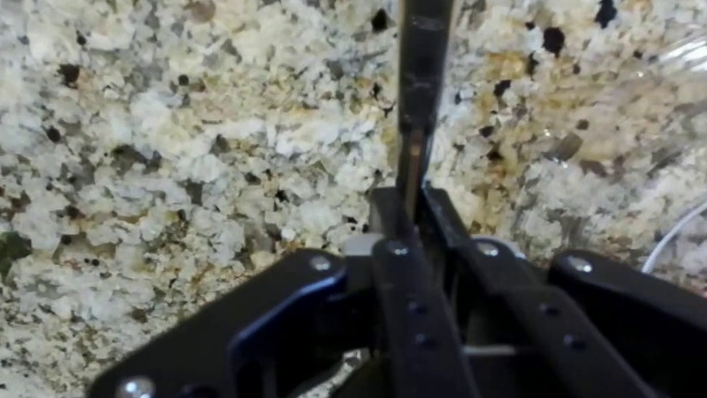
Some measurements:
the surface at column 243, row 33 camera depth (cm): 21.8
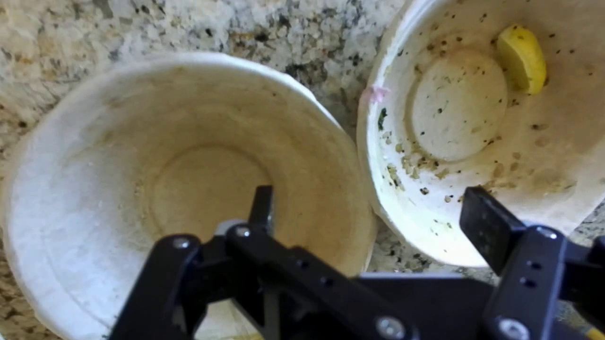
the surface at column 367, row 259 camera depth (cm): 22.0
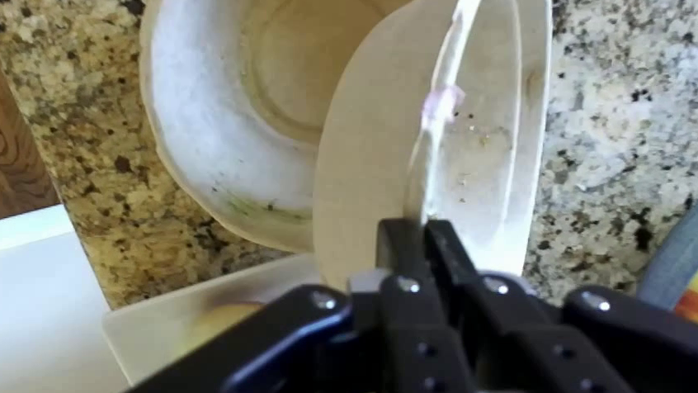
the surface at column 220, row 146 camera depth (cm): 34.9
